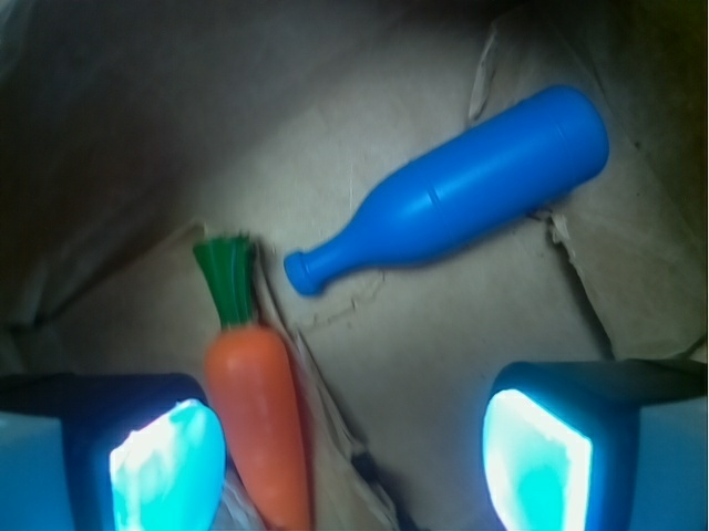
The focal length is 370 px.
Judge whether point (x=422, y=108) lies more than 8 cm away from the camera.
Answer: Yes
Judge whether point (x=182, y=231) lies more than 7 cm away from the camera.
Answer: Yes
Judge whether point (x=511, y=228) lies more than 30 cm away from the camera.
Answer: No
Judge whether point (x=317, y=101) lies more than 6 cm away from the camera.
Answer: Yes
Judge whether point (x=172, y=183) lies more than 8 cm away from the camera.
Answer: Yes
